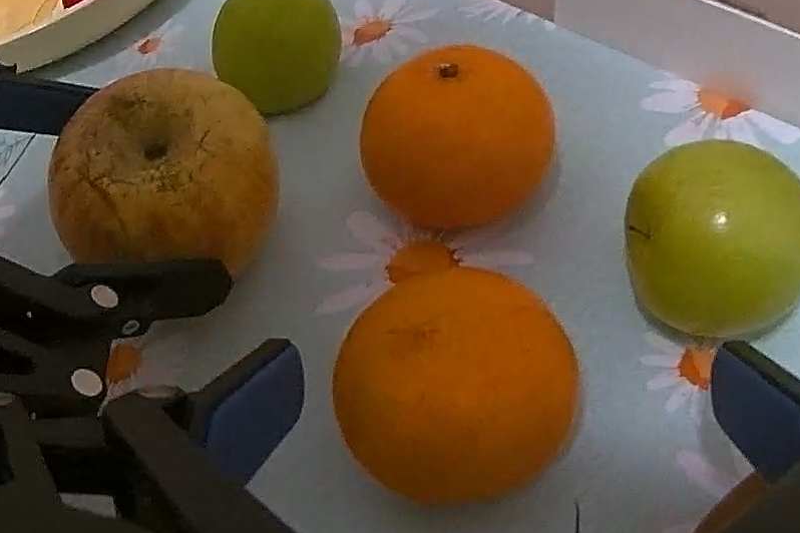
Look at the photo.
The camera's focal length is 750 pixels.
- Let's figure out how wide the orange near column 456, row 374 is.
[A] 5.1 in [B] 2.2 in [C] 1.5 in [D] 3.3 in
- B
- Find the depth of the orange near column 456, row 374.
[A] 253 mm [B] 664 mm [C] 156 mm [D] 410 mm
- C
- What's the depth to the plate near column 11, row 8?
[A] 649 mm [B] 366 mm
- B
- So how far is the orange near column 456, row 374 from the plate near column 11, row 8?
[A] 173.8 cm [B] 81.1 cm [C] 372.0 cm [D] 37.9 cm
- D
